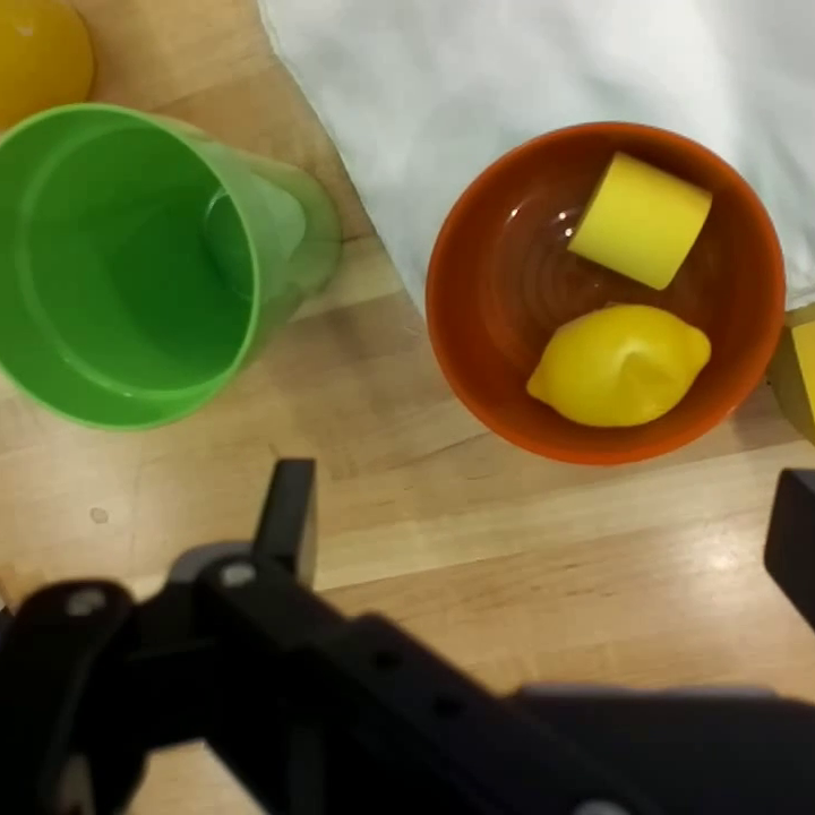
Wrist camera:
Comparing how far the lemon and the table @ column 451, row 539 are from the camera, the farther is the table.
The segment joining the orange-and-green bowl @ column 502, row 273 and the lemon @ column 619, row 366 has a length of 66 mm.
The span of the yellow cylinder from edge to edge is 37 mm.
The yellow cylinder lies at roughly 274 mm from the camera.
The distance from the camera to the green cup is 305 mm.
